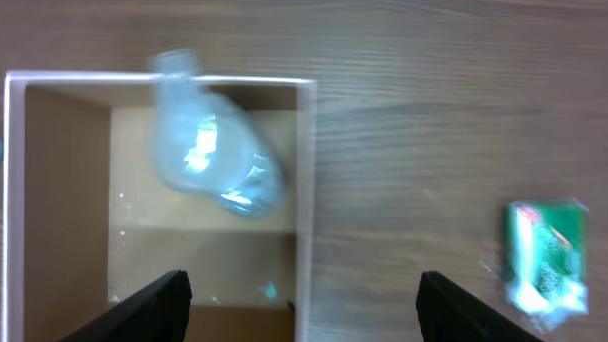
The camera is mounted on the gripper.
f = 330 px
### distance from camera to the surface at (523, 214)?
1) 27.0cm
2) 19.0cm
1)

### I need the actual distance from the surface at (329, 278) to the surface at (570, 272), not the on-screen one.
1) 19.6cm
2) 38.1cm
1)

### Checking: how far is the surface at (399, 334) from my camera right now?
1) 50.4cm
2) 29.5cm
2)

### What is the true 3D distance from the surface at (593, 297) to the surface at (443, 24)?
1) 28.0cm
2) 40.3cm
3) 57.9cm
1)

